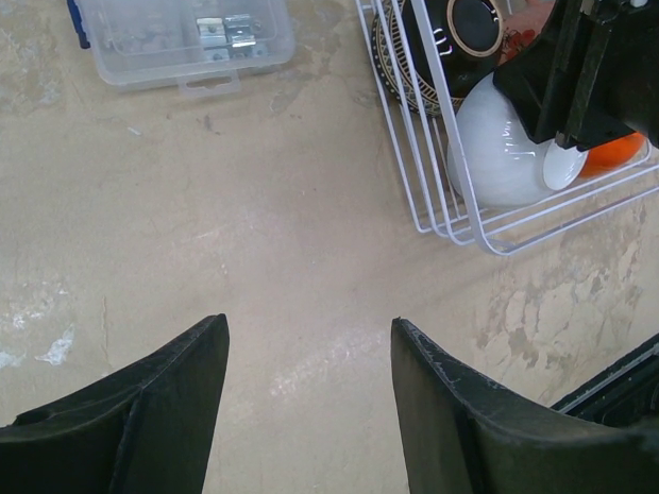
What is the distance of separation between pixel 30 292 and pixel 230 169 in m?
0.161

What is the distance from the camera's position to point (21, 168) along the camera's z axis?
303 millimetres

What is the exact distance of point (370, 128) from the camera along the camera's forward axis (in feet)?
1.322

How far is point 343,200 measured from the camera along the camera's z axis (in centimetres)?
39.3

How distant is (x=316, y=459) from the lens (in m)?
0.381

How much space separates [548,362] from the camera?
48.4cm

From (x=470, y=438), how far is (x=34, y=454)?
0.056 metres

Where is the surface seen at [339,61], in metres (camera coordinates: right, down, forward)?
(0.009, -0.159, 0.393)

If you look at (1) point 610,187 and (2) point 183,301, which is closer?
(2) point 183,301

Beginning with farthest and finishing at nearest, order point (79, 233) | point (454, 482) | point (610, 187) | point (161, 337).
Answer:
point (610, 187)
point (161, 337)
point (79, 233)
point (454, 482)

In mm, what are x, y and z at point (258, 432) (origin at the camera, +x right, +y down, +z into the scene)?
(-56, 148, 362)

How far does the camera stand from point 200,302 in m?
0.346

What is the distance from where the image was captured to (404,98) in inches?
13.77

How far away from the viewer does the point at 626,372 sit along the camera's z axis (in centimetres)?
52.7

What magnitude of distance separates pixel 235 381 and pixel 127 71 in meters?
0.233

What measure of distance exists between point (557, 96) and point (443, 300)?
0.220 m

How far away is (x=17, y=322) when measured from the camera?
0.987ft

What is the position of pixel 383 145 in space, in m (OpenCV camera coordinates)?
(0.048, -0.090, 0.408)

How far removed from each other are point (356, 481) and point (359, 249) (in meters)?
0.202

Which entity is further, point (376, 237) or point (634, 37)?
point (376, 237)

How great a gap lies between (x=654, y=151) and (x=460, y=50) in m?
0.372

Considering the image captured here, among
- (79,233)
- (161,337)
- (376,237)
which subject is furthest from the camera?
(376,237)

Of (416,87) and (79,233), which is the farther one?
(416,87)
